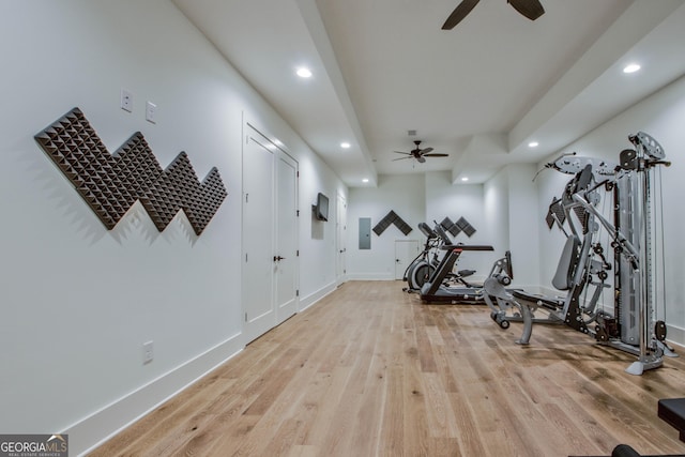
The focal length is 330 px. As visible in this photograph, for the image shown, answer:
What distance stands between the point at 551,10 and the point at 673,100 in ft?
5.80

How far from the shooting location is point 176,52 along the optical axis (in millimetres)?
2373

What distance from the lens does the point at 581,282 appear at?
325cm

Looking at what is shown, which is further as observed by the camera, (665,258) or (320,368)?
(665,258)

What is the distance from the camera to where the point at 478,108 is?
5168 mm

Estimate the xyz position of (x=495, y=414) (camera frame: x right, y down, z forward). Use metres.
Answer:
(0.92, 1.13, 2.00)

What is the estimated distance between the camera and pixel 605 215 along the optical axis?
15.1 feet

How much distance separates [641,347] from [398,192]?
7.67 meters

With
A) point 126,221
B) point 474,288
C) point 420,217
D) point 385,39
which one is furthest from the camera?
point 420,217

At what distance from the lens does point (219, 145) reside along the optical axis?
2.94 meters

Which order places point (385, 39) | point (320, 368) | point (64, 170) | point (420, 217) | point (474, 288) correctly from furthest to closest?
point (420, 217) → point (474, 288) → point (385, 39) → point (320, 368) → point (64, 170)

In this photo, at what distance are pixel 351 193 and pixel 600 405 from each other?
854 centimetres

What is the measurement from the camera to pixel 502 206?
7754 mm

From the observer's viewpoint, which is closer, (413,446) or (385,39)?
(413,446)

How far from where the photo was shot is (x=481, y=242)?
367 inches

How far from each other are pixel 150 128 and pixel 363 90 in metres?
3.17

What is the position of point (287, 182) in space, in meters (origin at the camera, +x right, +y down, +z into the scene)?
(-0.79, -0.66, 4.73)

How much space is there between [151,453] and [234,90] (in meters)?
2.92

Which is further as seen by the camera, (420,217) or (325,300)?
(420,217)

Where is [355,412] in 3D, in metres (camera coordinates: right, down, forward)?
(0.08, 1.14, 2.03)

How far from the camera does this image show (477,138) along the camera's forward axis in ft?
21.0

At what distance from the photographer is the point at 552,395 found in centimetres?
226

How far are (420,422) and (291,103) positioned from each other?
3553 mm
